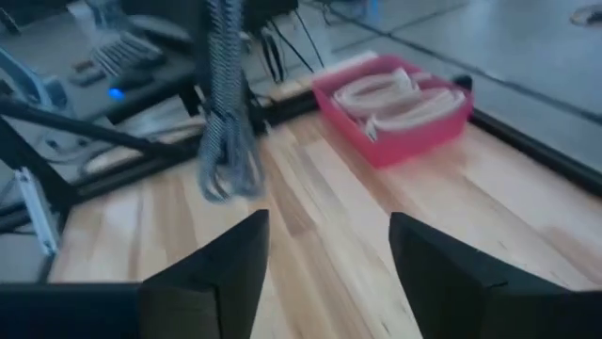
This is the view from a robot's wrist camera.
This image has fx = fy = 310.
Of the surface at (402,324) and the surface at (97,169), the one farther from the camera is the surface at (97,169).
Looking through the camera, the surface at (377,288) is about 34.9 centimeters away.
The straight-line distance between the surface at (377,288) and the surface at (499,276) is 31.1 centimeters.
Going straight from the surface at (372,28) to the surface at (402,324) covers 375.2 centimeters.
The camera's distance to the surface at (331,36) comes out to 362.8 centimeters.
